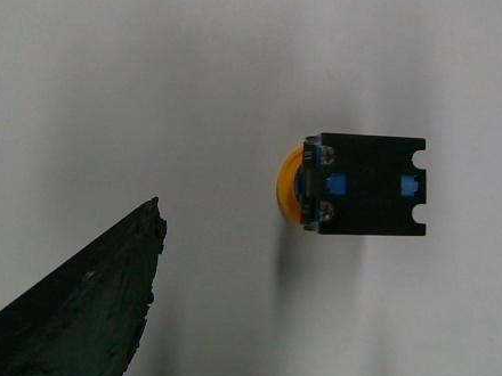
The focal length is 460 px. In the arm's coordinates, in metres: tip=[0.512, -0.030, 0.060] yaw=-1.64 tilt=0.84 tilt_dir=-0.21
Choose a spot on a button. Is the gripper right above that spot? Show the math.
Button: at (367, 184)
Going straight down, the gripper lands at: (318, 229)
Error right in the image ~ 0.015 m
Error up in the image ~ 0.013 m
Image right, in the arm's axes = (cos(yaw), sin(yaw)) = (cos(-1.64), sin(-1.64)) = (-0.069, -0.998)
Image up, in the arm's axes = (-sin(yaw), cos(yaw)) = (0.998, -0.069)
Move = error right * image right + error up * image up = 0.015 * (-0.069, -0.998) + 0.013 * (0.998, -0.069) = (0.012, -0.016) m
Target = tip + move = (0.512, -0.030) + (0.012, -0.016) = (0.524, -0.046) m
Distance to move = sqrt(0.012**2 + (-0.016)**2) = 0.02000 m
Lined up (within 0.02 m)? 0.02000 >= 0.02, so no
